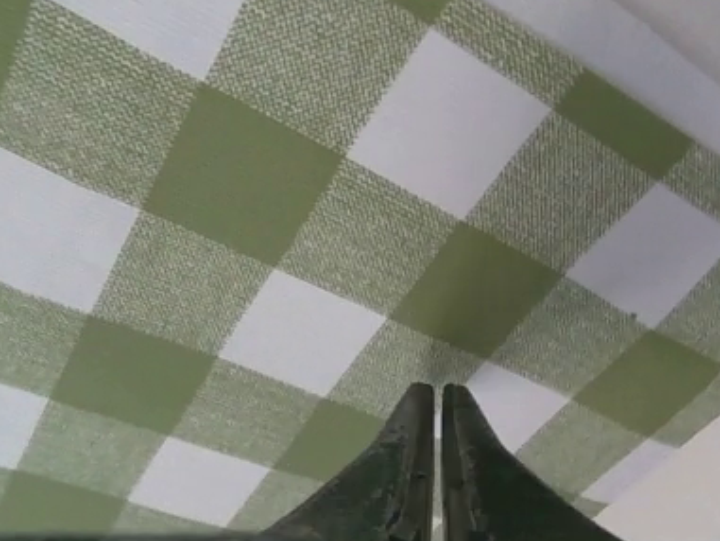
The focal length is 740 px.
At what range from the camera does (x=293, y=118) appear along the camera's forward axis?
11.7cm

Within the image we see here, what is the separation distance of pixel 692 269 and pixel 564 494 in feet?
0.234

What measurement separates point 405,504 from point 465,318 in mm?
62

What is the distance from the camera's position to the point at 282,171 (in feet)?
0.403

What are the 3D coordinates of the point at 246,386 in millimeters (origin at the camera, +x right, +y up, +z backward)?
(-23, -24, -151)

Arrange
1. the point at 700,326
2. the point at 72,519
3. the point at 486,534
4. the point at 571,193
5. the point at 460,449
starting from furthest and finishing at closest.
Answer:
the point at 72,519, the point at 700,326, the point at 571,193, the point at 460,449, the point at 486,534

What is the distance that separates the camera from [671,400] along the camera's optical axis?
0.524 ft

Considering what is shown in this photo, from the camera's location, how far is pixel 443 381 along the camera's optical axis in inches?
6.03

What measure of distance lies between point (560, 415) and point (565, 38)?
3.37 inches

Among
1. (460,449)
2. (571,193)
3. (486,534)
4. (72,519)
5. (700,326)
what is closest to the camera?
(486,534)

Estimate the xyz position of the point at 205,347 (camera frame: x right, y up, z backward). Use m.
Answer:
(-0.029, -0.015, -0.144)

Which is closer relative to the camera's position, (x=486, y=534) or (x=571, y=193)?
(x=486, y=534)

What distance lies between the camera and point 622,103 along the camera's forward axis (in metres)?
0.117

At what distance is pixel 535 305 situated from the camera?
5.58 inches

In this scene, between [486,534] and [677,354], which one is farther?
[677,354]

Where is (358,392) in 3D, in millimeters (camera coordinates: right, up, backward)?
(0, -25, -154)

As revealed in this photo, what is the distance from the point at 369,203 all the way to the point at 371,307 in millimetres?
23

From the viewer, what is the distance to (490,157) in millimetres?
122

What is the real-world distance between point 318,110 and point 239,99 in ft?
0.039

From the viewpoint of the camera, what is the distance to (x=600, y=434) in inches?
6.53

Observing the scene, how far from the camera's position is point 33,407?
0.498 ft

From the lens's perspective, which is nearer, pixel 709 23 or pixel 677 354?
pixel 709 23

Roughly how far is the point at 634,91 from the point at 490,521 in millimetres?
74
